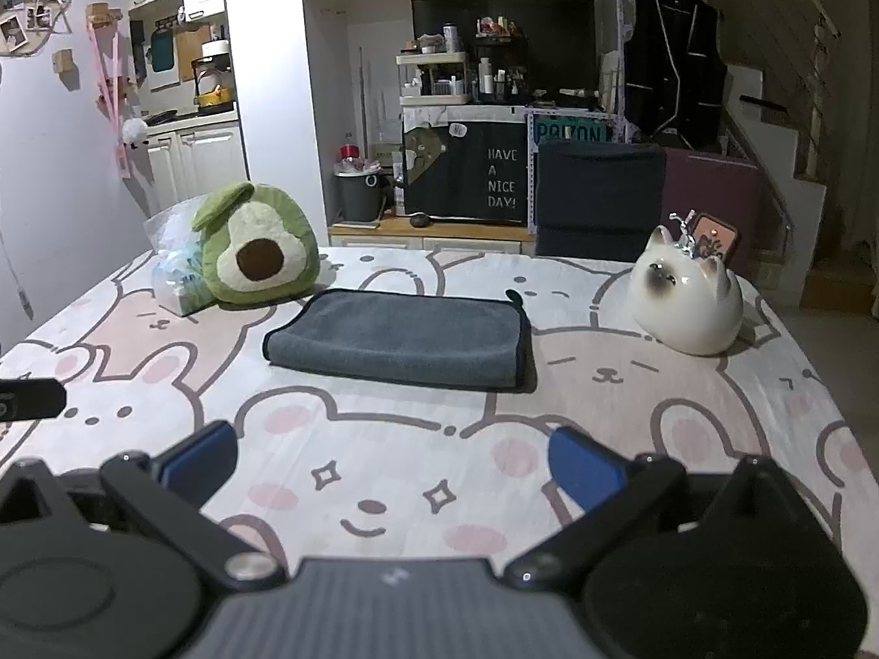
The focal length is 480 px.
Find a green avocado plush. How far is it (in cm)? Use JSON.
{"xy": [259, 247], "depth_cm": 68.1}
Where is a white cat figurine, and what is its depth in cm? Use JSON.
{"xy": [684, 299], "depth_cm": 49.7}
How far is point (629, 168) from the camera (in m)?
1.209
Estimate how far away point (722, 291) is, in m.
0.472
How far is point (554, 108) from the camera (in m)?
2.014
